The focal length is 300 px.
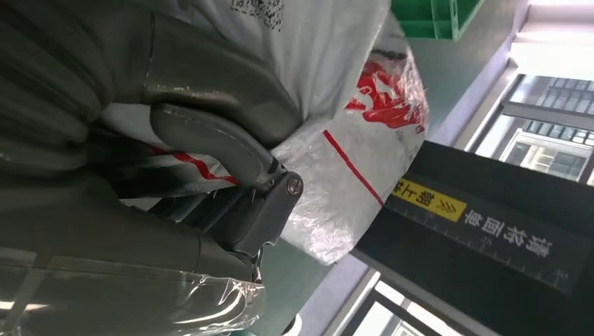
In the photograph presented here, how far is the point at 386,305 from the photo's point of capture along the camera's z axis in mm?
2624
